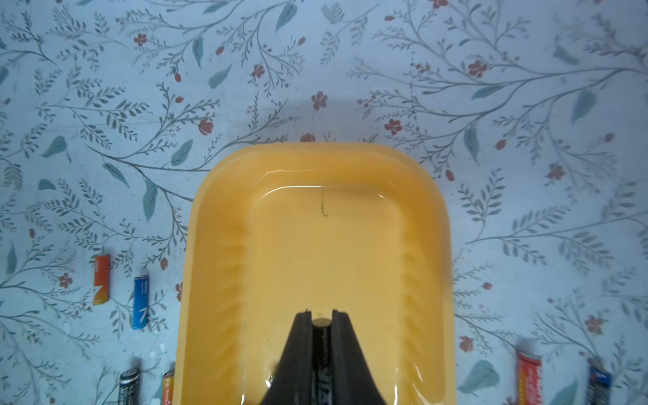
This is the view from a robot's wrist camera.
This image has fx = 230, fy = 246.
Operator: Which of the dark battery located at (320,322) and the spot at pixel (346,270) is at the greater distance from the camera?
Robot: I think the spot at pixel (346,270).
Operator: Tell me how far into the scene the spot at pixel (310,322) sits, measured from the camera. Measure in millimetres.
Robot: Roughly 86 millimetres from the viewpoint.
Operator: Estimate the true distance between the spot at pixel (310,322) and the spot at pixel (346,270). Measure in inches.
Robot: Just about 4.7 inches.
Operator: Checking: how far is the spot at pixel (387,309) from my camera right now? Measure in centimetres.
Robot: About 19.5 centimetres.
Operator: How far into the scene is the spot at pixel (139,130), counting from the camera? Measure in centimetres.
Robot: 24.2 centimetres or so.
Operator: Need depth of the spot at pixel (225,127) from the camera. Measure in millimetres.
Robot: About 232 millimetres.
